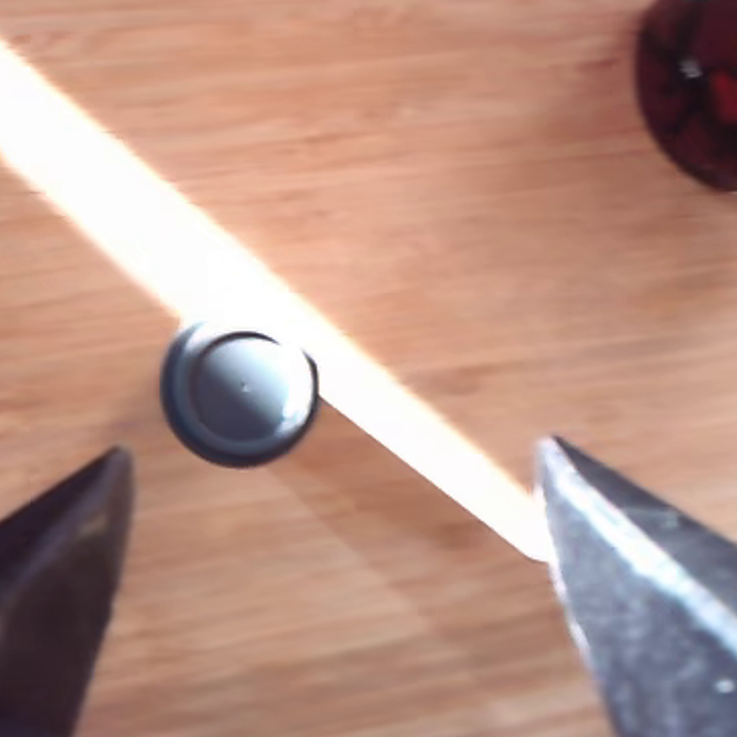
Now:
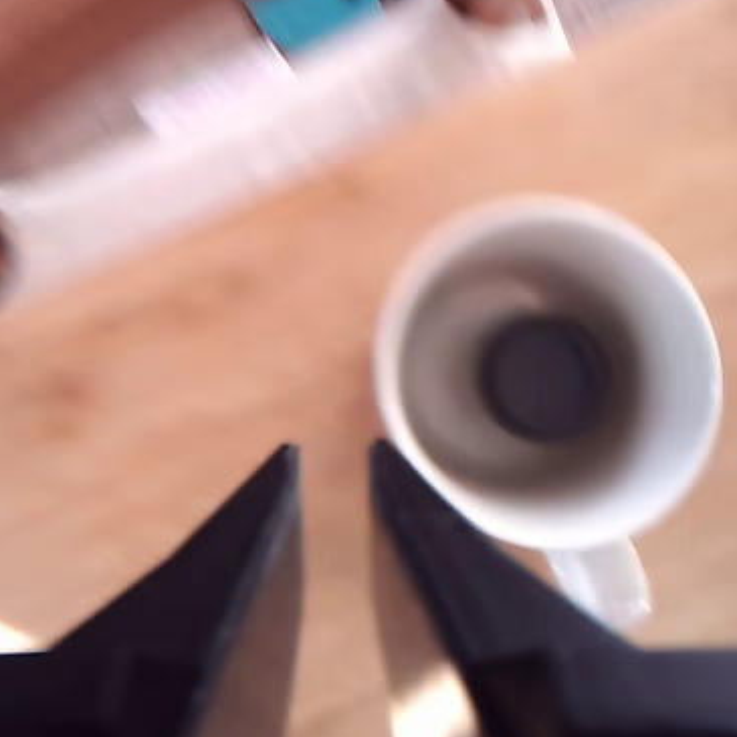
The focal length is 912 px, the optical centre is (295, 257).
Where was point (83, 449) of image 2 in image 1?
[287, 4]
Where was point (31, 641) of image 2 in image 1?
[167, 194]
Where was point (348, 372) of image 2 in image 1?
[592, 26]
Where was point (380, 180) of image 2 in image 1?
out of view
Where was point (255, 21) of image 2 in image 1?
out of view
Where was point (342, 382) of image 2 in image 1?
[583, 35]
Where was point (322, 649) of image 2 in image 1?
[479, 304]
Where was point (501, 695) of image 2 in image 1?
on the gripper
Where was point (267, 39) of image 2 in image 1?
out of view
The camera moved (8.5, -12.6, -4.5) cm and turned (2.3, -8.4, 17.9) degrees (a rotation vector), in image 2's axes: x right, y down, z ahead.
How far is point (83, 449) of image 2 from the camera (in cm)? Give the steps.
In image 1: (287, 4)
Lens distortion: small
Without the rotation = (287, 4) rotated by (-2.3, 8.4, -17.9) degrees = (347, 36)
Disparity in y = 36 - 449 = -413 px
Pixels from centre = 36 - 257 = -221 px
Depth = (focal length × move down - pixels from centre × move ahead) / disparity = (912 × (-12.6) - (-221) × (-4.5)) / (-413) = (-11491.2 - 994.5) / (-413) = -12485.7 / (-413) = 30.2 cm
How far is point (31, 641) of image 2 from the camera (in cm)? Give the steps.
In image 1: (167, 194)
Lens distortion: small
Without the rotation = (167, 194) rotated by (-2.3, 8.4, -17.9) degrees = (292, 252)
Disparity in y = 252 - 641 = -389 px
Pixels from centre = 252 - 257 = -5 px
Depth = (focal length × move down - pixels from centre × move ahead) / disparity = (912 × (-12.6) - (-5) × (-4.5)) / (-389) = (-11491.2 - 22.5) / (-389) = -11513.7 / (-389) = 29.6 cm
